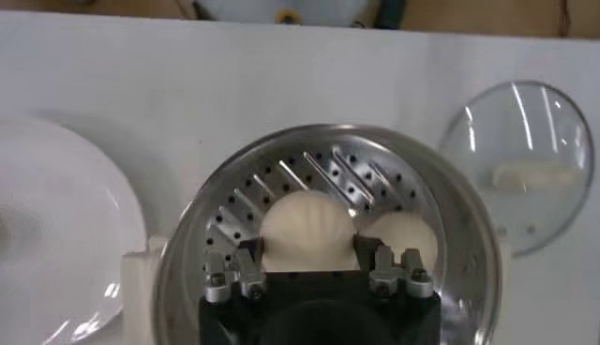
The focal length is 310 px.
I'd like to know which is nearer the camera: the perforated floor at (282,177) or point (583,283). -> the perforated floor at (282,177)
Report the depth value at point (470,64). -> Approximately 486 mm.
Which is farther away in this picture, point (551,175) or point (74,17)? -> Point (551,175), I'd say.
Give the depth of point (122,81) relative to the camera. -> I'd estimate 409 mm.
How far is point (119,220) from where the picture was taken? -> Roughly 422 mm from the viewpoint.
depth of point (128,152) -> 423 mm, roughly.
